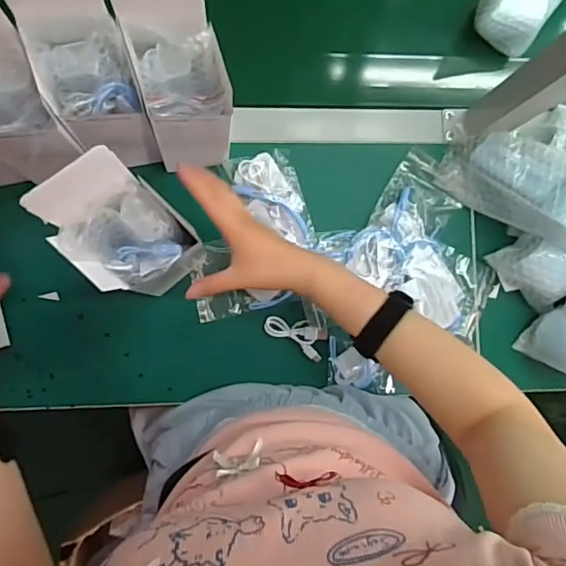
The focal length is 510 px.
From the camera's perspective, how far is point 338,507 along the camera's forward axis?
281 millimetres

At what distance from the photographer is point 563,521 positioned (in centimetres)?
26.0

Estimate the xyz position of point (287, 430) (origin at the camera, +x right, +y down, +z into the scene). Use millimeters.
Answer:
(3, 121, 430)

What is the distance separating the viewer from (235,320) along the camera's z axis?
0.583 meters

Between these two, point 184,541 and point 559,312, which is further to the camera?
point 559,312

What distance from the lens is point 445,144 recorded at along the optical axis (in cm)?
61.2

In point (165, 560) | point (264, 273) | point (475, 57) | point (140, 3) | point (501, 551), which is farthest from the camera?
point (475, 57)

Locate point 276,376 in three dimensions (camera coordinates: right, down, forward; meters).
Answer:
(-0.008, 0.104, 0.586)

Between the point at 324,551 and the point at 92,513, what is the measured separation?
0.541 metres

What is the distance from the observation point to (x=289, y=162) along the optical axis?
1.949 ft

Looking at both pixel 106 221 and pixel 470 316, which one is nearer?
pixel 106 221

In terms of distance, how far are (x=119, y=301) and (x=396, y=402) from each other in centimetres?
32.0

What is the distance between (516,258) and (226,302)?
1.075 ft

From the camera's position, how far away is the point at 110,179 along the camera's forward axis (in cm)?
36.9

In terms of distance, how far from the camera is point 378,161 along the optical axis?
594 mm

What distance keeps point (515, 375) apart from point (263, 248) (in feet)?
1.174

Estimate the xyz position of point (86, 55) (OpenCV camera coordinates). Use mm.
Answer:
(-149, -172, 375)

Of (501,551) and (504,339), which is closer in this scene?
(501,551)

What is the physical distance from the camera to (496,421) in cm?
37.8

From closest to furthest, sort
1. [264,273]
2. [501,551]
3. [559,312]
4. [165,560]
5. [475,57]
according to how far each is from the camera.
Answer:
[501,551] < [165,560] < [264,273] < [559,312] < [475,57]

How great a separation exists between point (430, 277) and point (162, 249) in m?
0.312

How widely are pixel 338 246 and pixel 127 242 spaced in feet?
0.816

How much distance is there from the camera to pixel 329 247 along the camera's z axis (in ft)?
1.921
